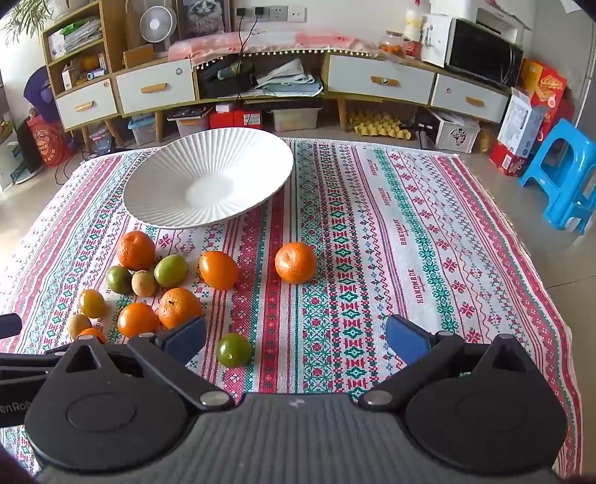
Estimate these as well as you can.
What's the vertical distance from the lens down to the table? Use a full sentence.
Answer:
The lens's height over the table is 212 mm.
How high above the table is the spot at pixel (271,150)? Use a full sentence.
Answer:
Measured up from the table, the spot at pixel (271,150) is at 38 mm.
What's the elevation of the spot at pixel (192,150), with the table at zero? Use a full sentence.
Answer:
The spot at pixel (192,150) is 30 mm above the table.
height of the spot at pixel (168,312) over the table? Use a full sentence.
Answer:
Measured up from the table, the spot at pixel (168,312) is at 29 mm.
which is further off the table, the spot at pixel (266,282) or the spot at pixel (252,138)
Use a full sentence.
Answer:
The one that's higher is the spot at pixel (252,138).
